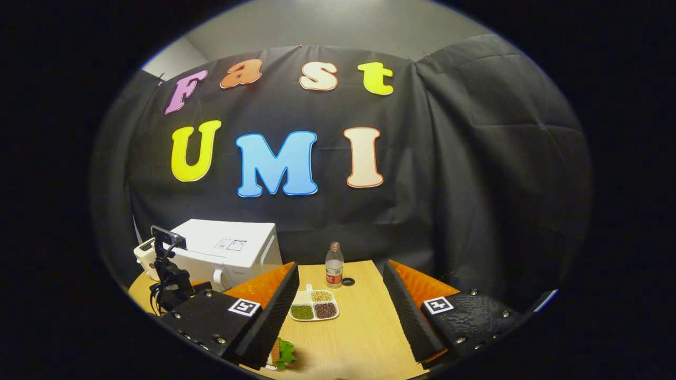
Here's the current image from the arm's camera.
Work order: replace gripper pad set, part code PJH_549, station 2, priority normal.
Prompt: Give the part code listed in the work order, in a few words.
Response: PJH_549

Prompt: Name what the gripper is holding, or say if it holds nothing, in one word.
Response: Nothing

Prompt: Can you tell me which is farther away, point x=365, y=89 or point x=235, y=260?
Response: It's point x=365, y=89.

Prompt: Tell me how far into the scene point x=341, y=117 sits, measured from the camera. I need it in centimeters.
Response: About 69 cm from the camera.

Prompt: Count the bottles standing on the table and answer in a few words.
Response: Just one bottle

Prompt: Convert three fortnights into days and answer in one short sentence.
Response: Three fortnights are 42 days.

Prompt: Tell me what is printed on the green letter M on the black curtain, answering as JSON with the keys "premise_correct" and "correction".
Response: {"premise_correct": false, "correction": "The letter M is blue, not green, and nothing is visibly printed on it."}

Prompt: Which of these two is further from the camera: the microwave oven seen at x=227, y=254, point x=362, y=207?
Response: Point x=362, y=207 is the farther one.

